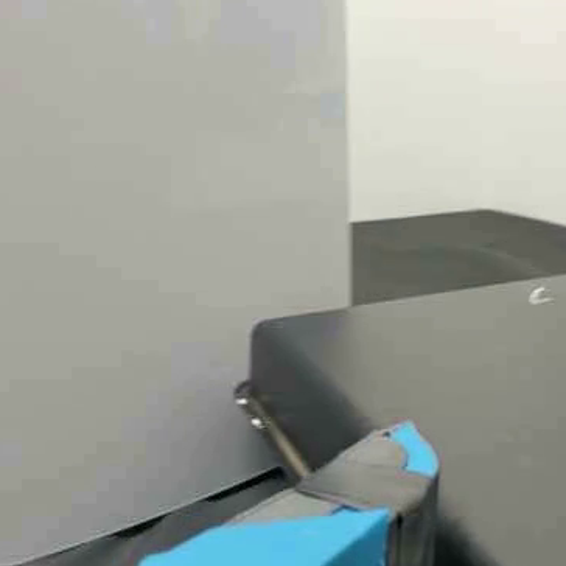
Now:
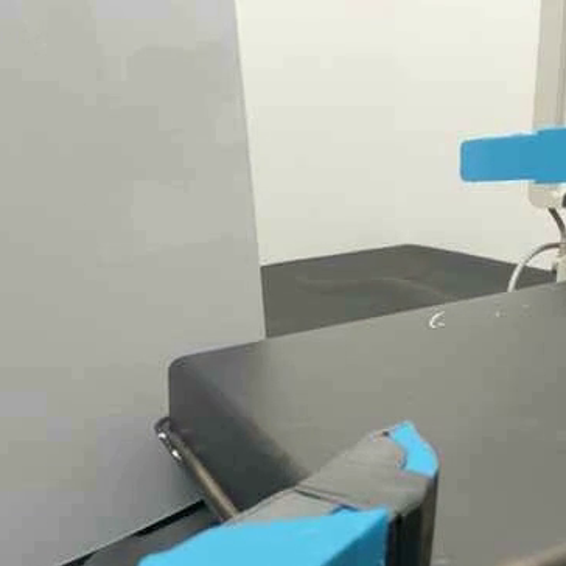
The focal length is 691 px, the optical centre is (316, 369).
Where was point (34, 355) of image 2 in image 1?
[117, 310]
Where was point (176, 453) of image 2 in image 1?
[256, 420]
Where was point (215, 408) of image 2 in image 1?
[302, 378]
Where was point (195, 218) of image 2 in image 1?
[287, 172]
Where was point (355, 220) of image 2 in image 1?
[431, 181]
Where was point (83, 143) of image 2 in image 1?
[177, 86]
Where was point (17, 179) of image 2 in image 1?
[109, 123]
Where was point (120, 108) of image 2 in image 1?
[218, 48]
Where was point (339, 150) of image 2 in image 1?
[420, 106]
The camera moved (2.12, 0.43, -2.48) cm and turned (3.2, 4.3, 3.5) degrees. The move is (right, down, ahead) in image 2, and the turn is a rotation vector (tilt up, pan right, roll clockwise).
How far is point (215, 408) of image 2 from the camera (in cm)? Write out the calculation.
In image 1: (302, 378)
Lens distortion: small
Without the rotation = (302, 378) rotated by (-3.2, -4.3, -3.5) degrees = (252, 419)
Disparity in x = 252 - 215 = 37 px
Pixels from centre = 252 - 316 = -64 px
Depth = (focal length * move right - pixels from centre * move ahead) / disparity = (691 * 2.12 - (-64) * (-2.48)) / 37 = (1464.92 - 158.72) / 37 = 1306.2 / 37 = 35.3 cm
